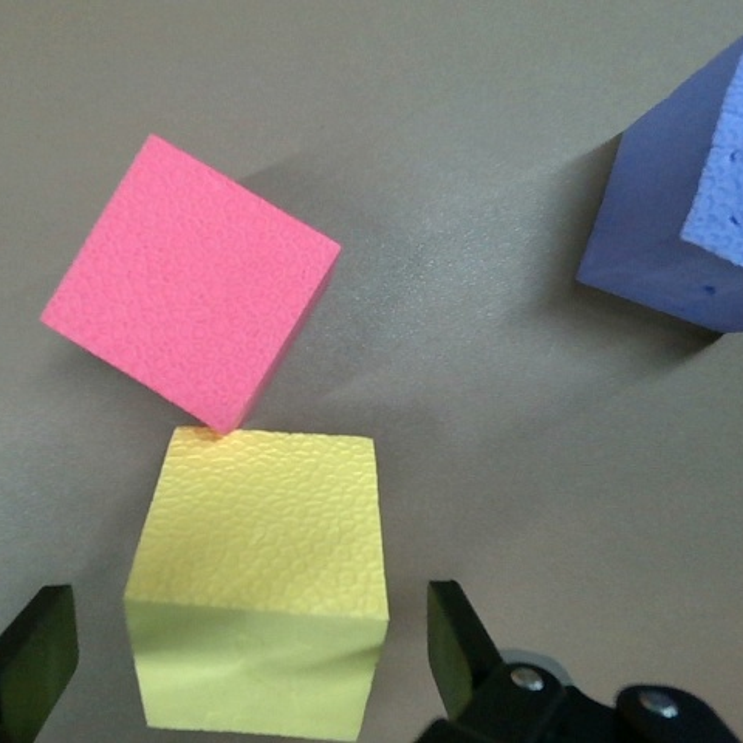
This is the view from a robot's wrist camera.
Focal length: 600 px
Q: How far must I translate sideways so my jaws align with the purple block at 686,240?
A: About 11.4 centimetres right.
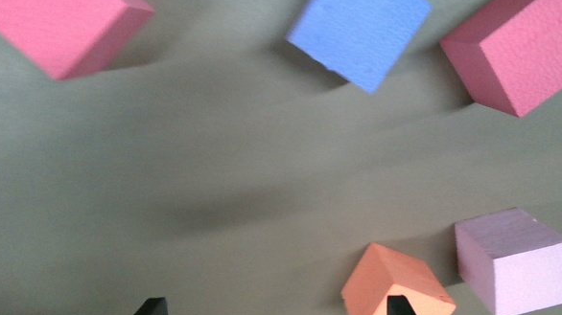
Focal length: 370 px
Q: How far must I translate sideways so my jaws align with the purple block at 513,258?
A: About 16.9 centimetres right.
